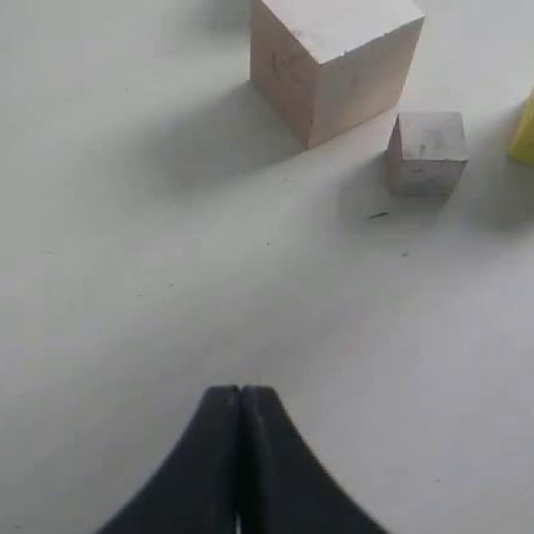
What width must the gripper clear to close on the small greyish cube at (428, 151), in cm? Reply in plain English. Maybe 5.4 cm.
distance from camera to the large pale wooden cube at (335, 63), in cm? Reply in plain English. I'd estimate 36.8 cm.
